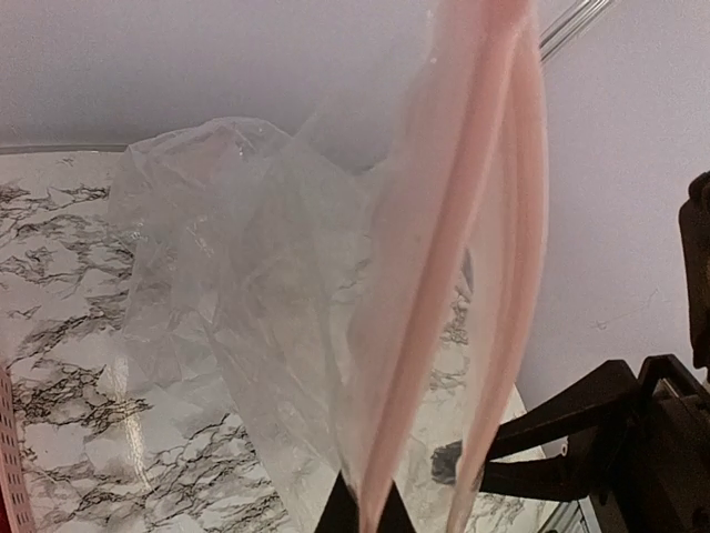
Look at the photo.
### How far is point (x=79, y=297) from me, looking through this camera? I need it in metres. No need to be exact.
About 0.29 metres.

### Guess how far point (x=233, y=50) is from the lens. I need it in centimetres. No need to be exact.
About 38 centimetres.

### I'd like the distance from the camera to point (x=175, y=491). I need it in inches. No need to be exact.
About 10 inches.

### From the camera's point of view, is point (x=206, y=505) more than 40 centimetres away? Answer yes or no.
No.

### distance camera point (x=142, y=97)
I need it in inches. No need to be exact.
About 15 inches.

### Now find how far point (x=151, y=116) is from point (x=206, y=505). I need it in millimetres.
About 453 millimetres.

